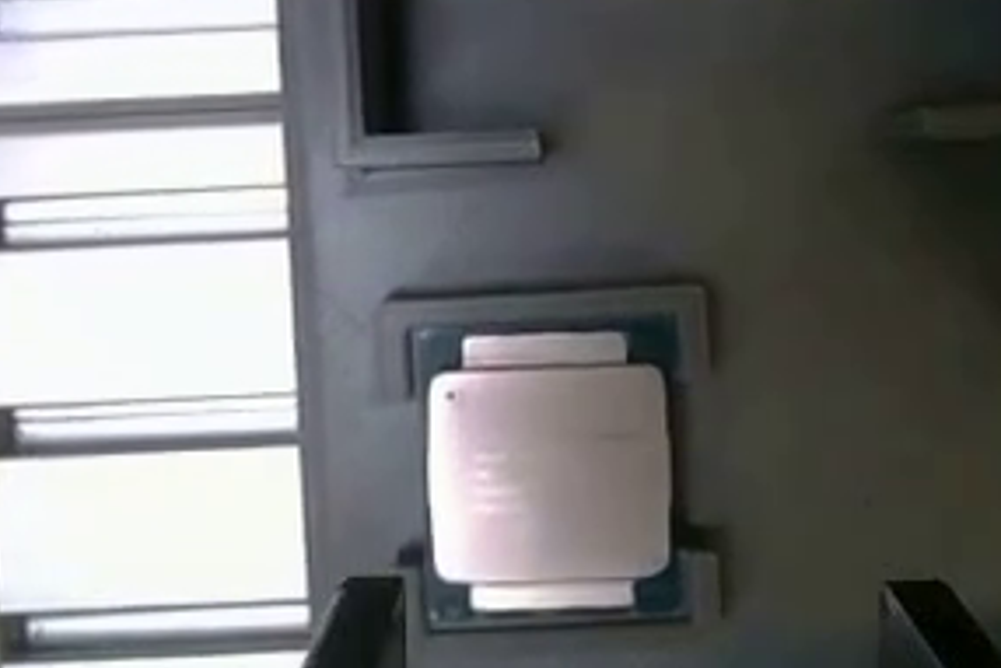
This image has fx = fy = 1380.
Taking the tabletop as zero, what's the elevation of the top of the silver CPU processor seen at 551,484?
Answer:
18 millimeters
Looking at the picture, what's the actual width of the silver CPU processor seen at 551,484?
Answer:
41 millimeters
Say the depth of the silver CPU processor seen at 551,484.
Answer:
237 millimeters
